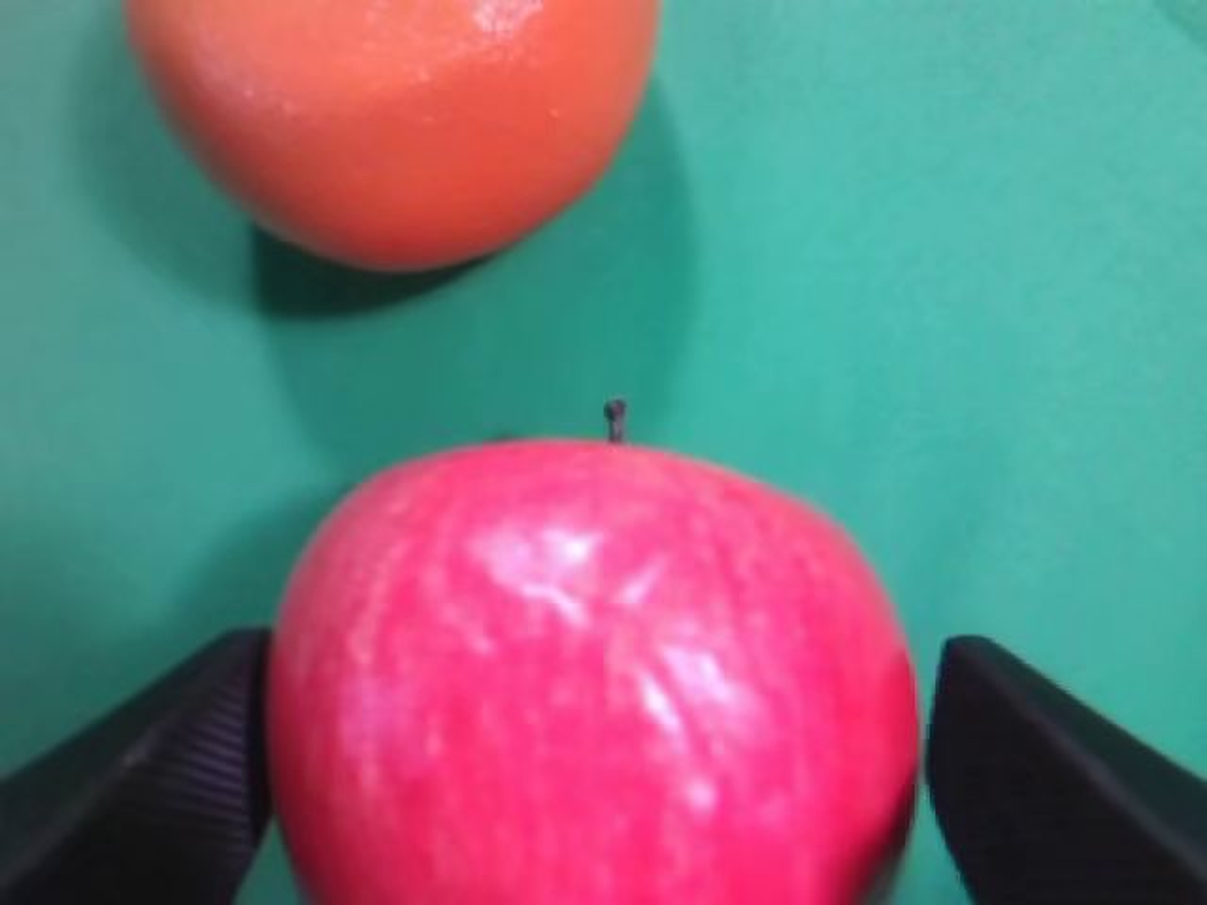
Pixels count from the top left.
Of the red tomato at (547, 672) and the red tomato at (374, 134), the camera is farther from the red tomato at (374, 134).
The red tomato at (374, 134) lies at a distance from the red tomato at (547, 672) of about 6.8 centimetres.
